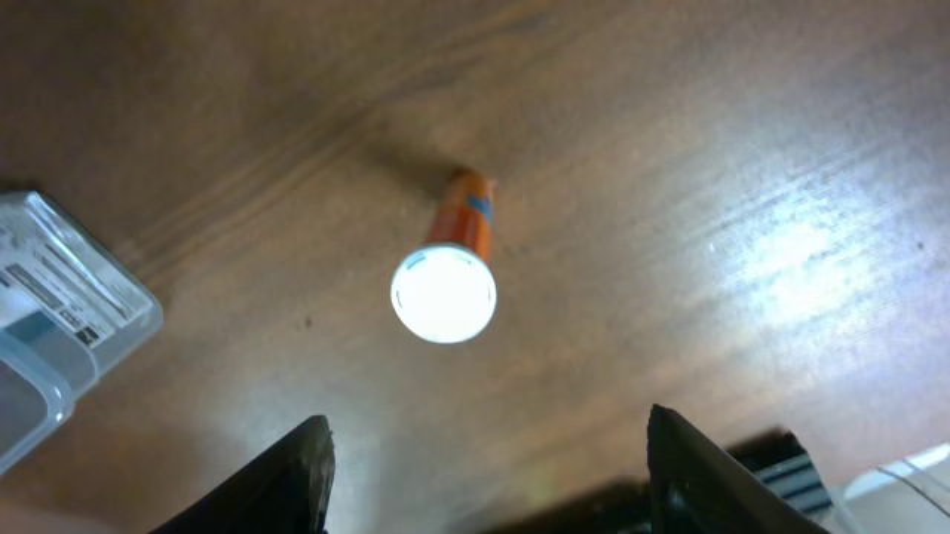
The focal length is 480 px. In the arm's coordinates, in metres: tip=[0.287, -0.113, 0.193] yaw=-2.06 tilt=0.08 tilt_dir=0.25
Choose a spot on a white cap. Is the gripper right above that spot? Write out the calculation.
White cap: at (443, 281)
Going straight down, the gripper lands at: (483, 293)
Gap right in the picture: about -0.014 m
Gap up in the picture: about 0.004 m
Picture right, in the arm's axes = (cos(yaw), sin(yaw)) = (cos(-2.06), sin(-2.06)) = (-0.470, -0.883)
Picture up, in the arm's axes = (-sin(yaw), cos(yaw)) = (0.883, -0.470)
Move = gap right * picture right + gap up * picture up = -0.014 * (-0.470, -0.883) + 0.004 * (0.883, -0.470) = (0.010, 0.010) m
Target = tip + move = (0.287, -0.113) + (0.010, 0.010) = (0.297, -0.103) m
Distance to move = sqrt(0.010^2 + 0.010^2) = 0.014 m
Lined up (within 0.02 m)? 0.014 < 0.02, so yes
